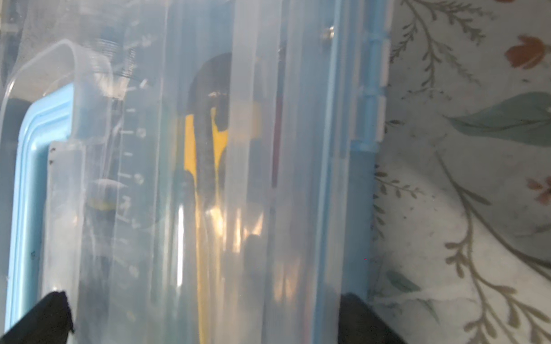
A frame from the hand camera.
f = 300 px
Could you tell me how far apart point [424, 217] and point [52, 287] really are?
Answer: about 18.3 cm
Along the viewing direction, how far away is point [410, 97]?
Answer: about 15.9 cm
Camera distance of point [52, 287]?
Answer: about 14.1 cm
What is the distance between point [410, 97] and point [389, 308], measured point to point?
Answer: about 9.4 cm
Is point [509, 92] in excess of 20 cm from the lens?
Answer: no
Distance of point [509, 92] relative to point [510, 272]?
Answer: about 6.6 cm
